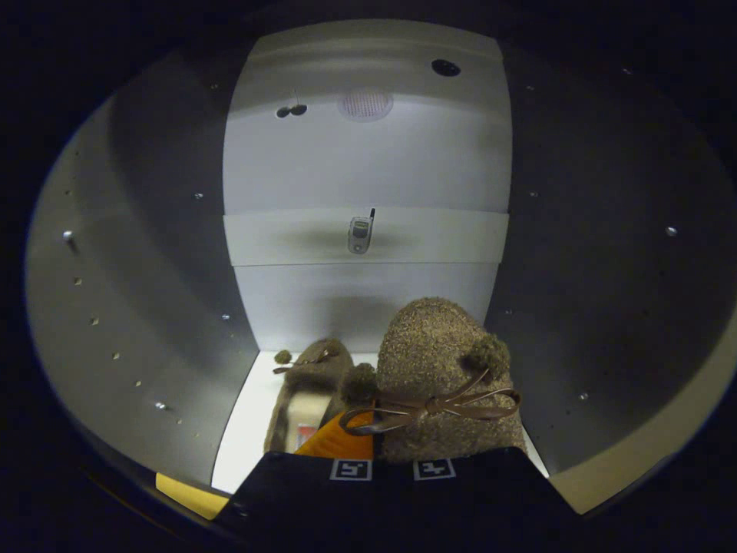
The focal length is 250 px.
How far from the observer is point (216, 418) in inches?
7.71

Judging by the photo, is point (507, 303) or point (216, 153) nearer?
point (216, 153)

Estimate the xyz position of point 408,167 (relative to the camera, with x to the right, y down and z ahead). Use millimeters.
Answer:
(43, -143, 260)

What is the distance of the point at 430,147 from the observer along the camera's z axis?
250mm

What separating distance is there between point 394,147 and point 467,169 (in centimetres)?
9.2

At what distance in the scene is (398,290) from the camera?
32.1cm

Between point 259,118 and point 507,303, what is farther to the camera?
point 507,303

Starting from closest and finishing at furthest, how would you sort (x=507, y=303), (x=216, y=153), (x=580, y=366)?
(x=580, y=366), (x=216, y=153), (x=507, y=303)

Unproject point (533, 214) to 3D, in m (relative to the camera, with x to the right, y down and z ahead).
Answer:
(0.182, -0.082, 0.229)

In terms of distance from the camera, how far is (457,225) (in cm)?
29.0

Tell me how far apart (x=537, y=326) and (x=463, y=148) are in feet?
0.833

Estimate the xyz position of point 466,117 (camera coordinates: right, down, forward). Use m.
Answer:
(0.112, -0.225, 0.232)

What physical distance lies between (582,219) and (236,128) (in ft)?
1.258

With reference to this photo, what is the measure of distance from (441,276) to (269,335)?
259 mm

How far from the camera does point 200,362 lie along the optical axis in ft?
0.669

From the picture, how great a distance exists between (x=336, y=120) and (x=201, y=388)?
1.179 feet

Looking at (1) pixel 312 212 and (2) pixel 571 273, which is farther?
(1) pixel 312 212

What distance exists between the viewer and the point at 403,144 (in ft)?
0.816

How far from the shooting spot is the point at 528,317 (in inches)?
9.68

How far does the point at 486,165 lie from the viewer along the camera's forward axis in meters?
0.258

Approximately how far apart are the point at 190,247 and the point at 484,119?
1.225 ft

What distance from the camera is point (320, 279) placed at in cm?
30.9

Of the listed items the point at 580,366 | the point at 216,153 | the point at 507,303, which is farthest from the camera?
the point at 507,303
